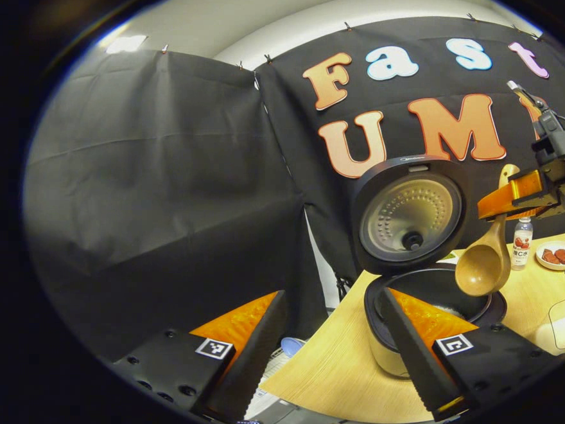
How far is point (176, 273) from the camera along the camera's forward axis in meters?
0.568

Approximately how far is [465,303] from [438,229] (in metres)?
0.187

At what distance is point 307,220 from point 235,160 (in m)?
0.578

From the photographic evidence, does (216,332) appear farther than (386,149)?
No

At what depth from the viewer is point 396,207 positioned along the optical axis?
1.006ft

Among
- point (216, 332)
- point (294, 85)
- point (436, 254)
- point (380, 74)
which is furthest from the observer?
point (294, 85)

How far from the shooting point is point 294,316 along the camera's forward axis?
3.537 feet

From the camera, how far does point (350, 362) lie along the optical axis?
29.0 centimetres

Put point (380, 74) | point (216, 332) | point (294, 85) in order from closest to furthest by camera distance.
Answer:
point (216, 332)
point (380, 74)
point (294, 85)

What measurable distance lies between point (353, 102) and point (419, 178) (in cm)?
71.1

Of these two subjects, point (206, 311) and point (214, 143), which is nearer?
point (206, 311)

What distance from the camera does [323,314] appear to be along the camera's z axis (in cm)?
132.3

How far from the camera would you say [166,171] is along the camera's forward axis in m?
0.603

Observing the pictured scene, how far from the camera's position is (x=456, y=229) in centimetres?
28.7

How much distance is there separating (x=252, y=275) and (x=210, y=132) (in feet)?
2.283

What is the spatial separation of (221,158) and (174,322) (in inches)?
28.00

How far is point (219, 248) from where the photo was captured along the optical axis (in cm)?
70.9

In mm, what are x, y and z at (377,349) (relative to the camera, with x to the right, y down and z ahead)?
(139, 265, 242)

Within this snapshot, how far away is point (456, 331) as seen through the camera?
2.22 inches

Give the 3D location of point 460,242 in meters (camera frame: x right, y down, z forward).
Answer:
(0.697, 0.149, 0.583)

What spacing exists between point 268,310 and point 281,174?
0.995 meters

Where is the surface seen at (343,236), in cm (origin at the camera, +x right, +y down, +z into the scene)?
(34.6, 15.8, 112.5)
